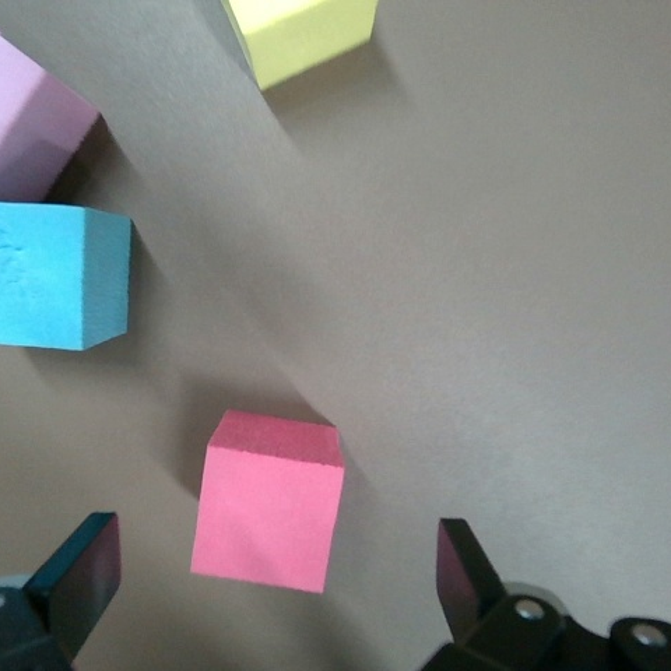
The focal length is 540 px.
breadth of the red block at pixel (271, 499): 6 centimeters
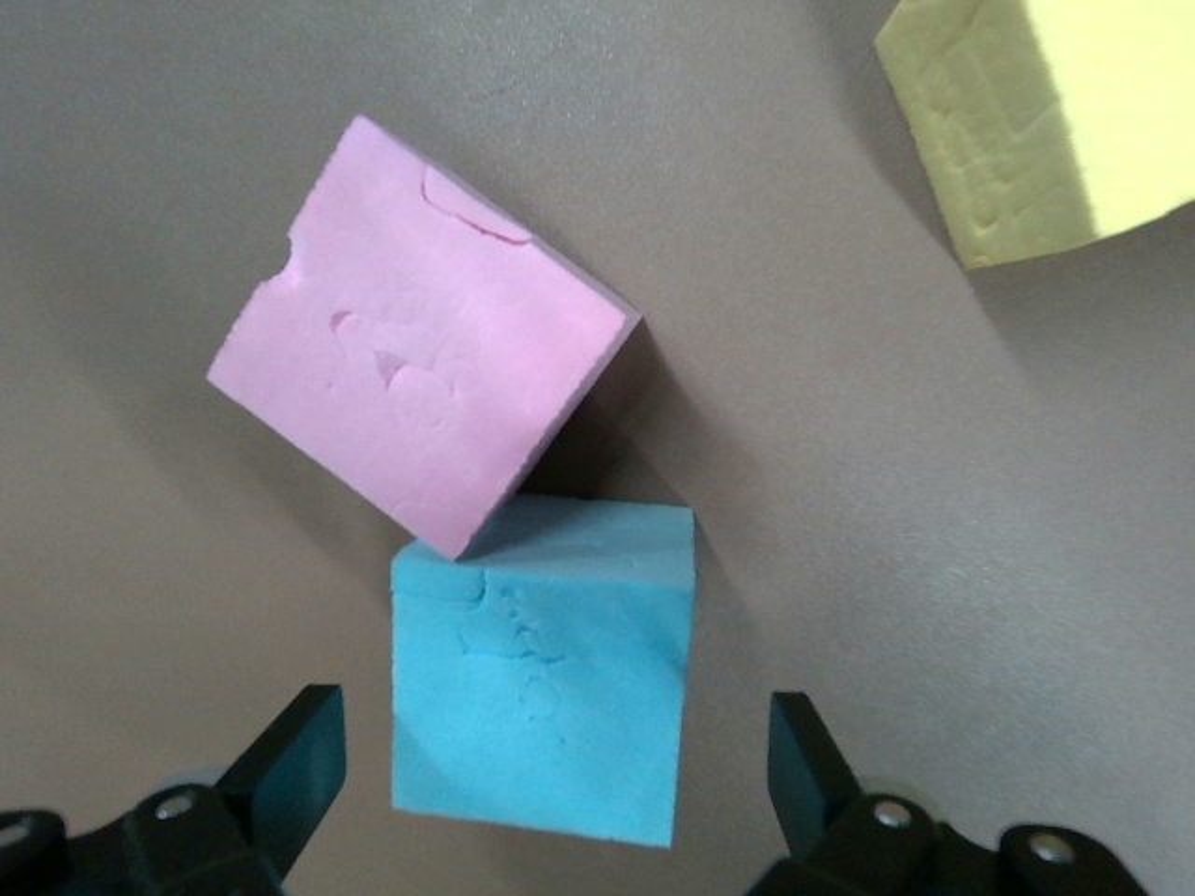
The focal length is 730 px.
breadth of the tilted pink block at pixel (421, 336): 6 centimeters
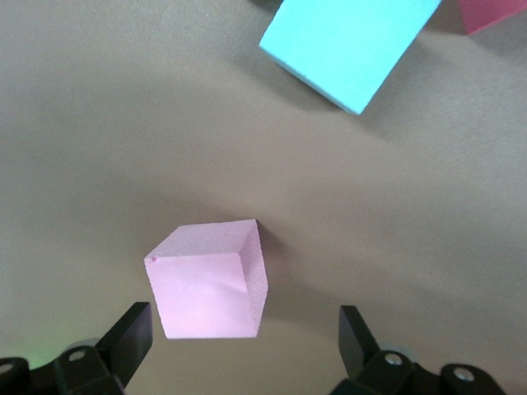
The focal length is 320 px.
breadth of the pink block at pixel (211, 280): 8 centimeters
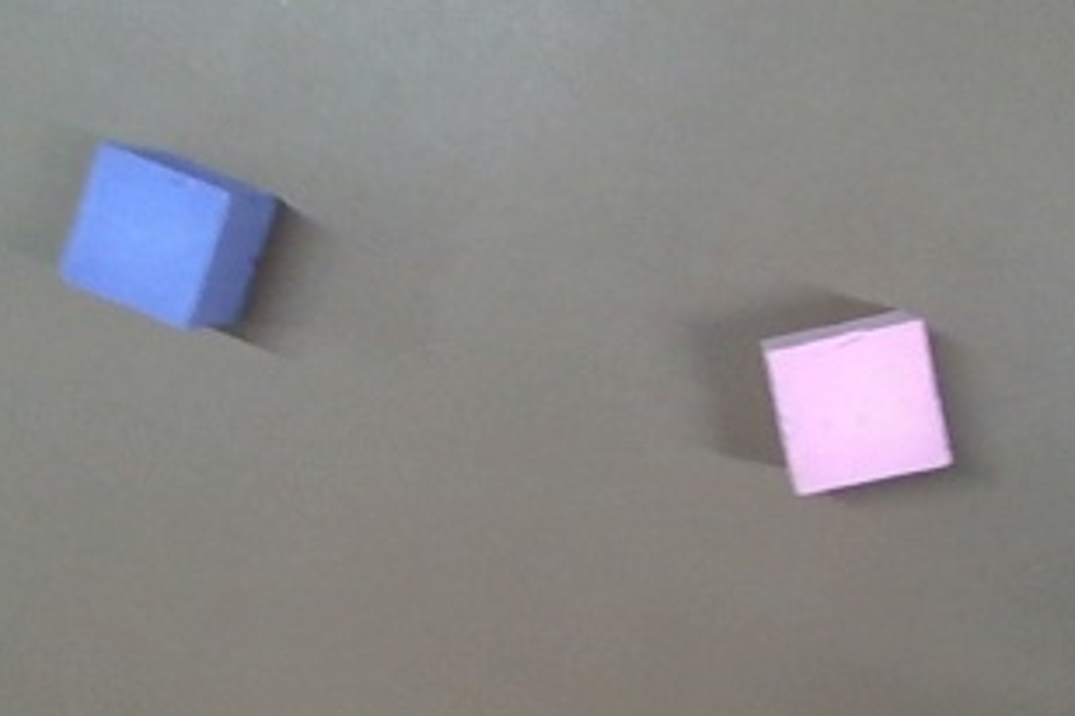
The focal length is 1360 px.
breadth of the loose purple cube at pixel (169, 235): 8 centimeters
